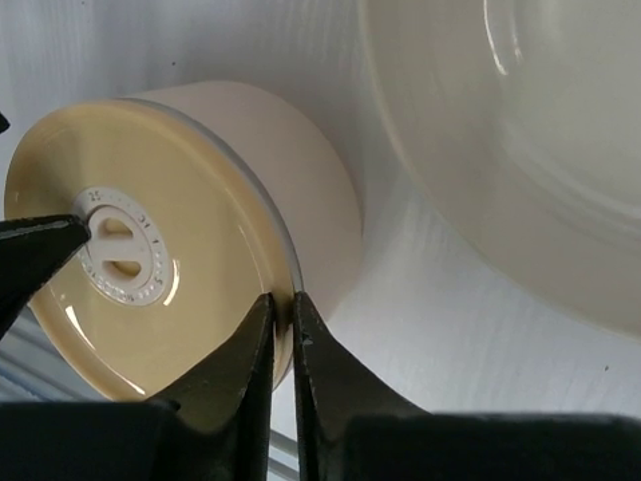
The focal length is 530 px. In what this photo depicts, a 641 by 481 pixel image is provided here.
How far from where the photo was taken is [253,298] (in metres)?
0.150

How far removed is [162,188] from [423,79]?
0.284ft

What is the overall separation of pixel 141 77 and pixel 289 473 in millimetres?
213

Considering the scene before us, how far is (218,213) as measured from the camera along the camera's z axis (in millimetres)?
144

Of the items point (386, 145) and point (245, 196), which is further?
point (386, 145)

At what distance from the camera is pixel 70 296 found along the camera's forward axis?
0.617 ft

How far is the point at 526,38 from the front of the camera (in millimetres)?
156

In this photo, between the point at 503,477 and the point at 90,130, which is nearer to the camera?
the point at 503,477

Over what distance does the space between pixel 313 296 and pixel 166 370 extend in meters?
0.059

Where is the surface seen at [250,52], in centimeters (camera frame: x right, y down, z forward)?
(-2.7, -7.2, 19.8)

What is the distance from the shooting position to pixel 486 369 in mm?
209

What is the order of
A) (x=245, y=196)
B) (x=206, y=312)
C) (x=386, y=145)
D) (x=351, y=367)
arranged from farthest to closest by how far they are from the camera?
(x=386, y=145) → (x=206, y=312) → (x=245, y=196) → (x=351, y=367)

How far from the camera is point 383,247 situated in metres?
0.208

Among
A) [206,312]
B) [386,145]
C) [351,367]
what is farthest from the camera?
[386,145]

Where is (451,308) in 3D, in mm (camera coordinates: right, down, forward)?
(50, 26, 205)

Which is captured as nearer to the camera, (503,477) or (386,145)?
(503,477)

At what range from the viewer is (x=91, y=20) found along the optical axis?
22.3cm

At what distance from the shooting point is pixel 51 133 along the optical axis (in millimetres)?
159

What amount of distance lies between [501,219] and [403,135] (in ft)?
0.135

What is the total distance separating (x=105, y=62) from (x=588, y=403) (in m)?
0.242

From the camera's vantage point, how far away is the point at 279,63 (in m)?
0.195

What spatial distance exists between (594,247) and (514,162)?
3.6 cm

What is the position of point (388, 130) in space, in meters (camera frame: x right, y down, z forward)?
(0.021, -0.033, 0.161)
